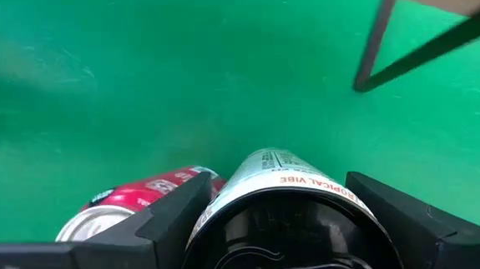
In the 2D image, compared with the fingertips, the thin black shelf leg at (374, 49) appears higher.
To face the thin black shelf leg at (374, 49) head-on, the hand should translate 0.09 meters to the right and 0.05 meters up.
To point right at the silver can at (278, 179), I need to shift 0.01 meters to the left and 0.02 meters up.
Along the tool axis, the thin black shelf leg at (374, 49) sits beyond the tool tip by 0.17 meters.
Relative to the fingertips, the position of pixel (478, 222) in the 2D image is lower.
